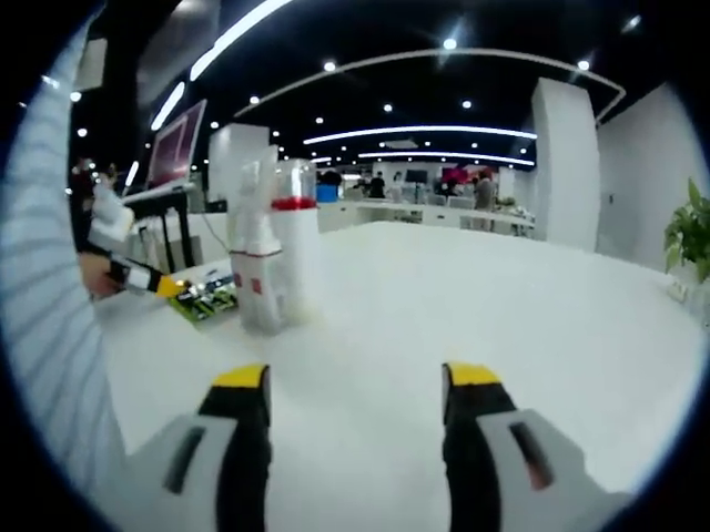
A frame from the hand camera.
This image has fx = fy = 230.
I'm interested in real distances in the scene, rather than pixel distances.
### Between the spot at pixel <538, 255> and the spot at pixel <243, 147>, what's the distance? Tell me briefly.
Around 453.6 cm.

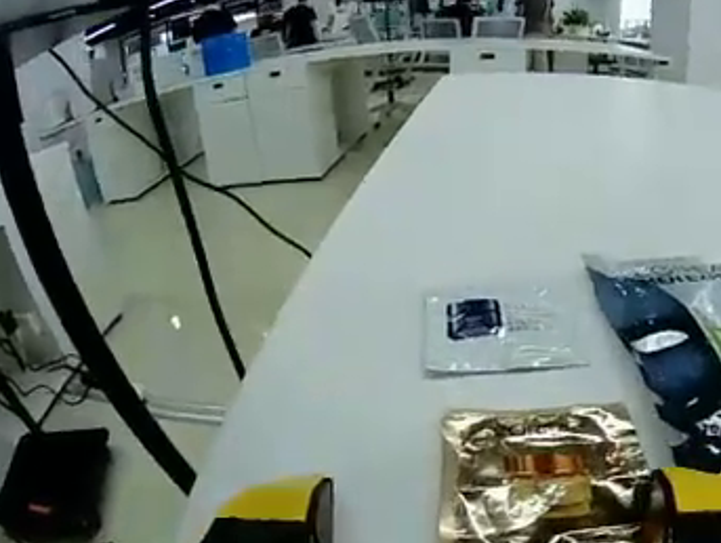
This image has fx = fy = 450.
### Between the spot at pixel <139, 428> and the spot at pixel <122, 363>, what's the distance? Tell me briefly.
Around 110.3 cm.

